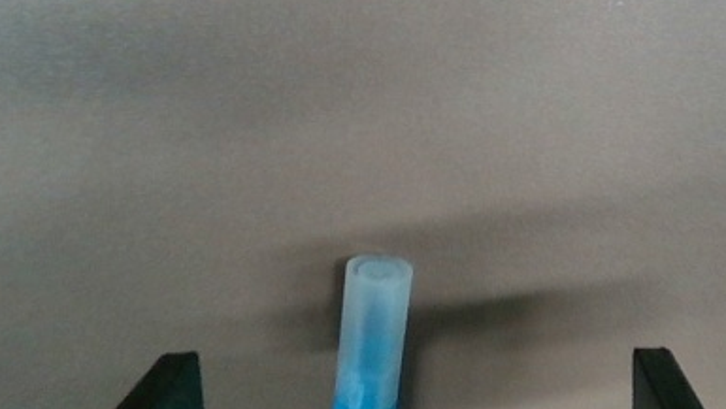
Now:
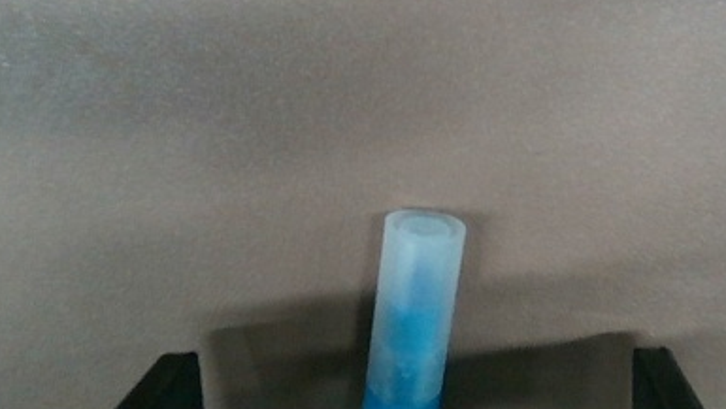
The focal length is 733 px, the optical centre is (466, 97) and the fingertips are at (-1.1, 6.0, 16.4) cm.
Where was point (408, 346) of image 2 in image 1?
[368, 369]
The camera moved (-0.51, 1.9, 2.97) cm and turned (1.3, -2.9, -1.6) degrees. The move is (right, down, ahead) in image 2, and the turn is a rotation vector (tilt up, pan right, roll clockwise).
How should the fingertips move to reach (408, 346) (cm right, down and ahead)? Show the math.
Match in image 1: (368, 369)
Lens distortion: small
With the camera's turn undone = (368, 369) rotated by (-1.3, 2.9, 1.6) degrees = (397, 384)
Disparity in y = 384 - 346 = 38 px
Pixels from centre = 384 - 97 = 287 px
Depth = (focal length · move down - pixels from centre · move ahead) / disparity = (733 · 1.9 - 287 · 2.97) / 38 = (1392.7 - 852.39) / 38 = 540.31 / 38 = 14.2 cm
Right of the camera = (x - centre x) · depth / focal length = (408 - 466) · 14.2 / 733 = -1.1 cm
Down from the camera = (y - centre y) · depth / focal length = (346 - 97) · 14.2 / 733 = 4.8 cm
From the fingertips = (right, down, depth) - fingertips = (-1.1, 4.8, 14.2) - (-1.1, 6.0, 16.4) = (0.0, -1.2, -2.2) cm
Between the fingers? maybe
